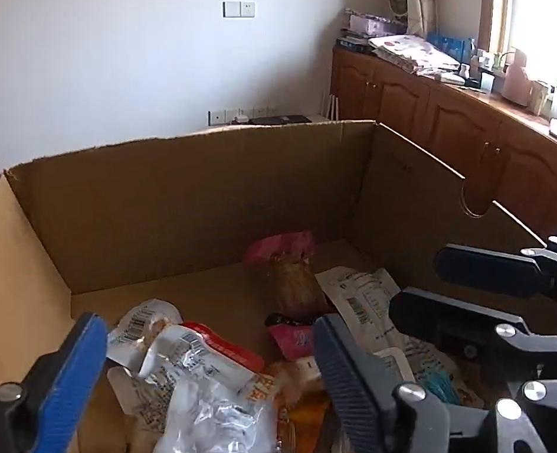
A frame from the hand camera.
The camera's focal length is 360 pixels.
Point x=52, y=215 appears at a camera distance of 21.9 cm.
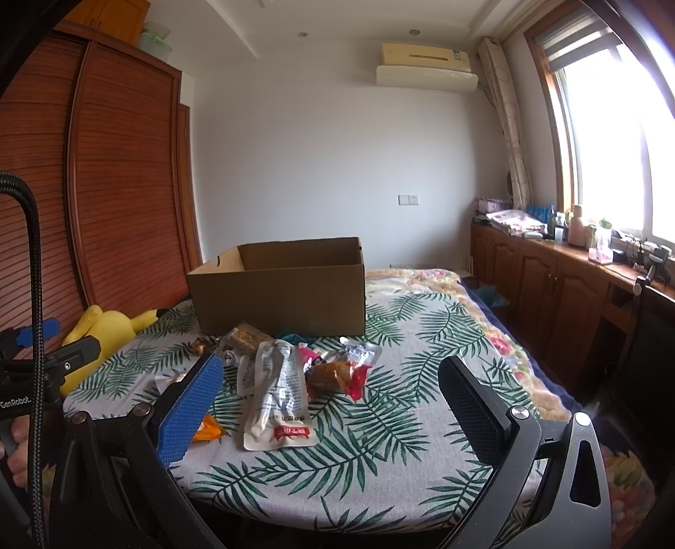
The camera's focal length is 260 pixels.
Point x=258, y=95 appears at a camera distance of 182.5 cm.
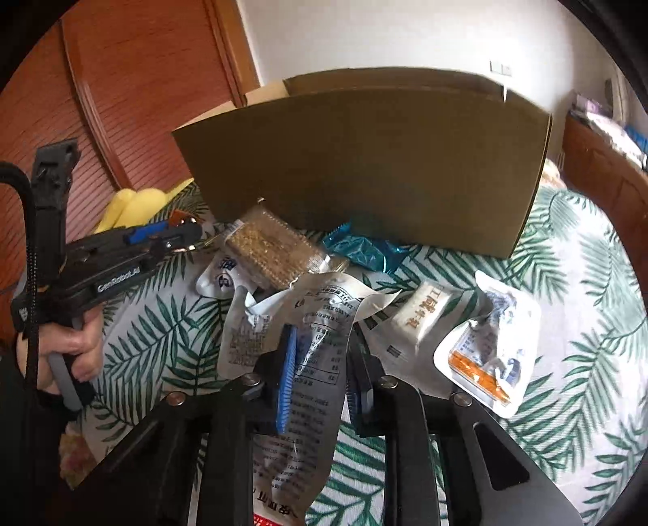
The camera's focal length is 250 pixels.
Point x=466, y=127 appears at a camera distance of 10.5 cm.
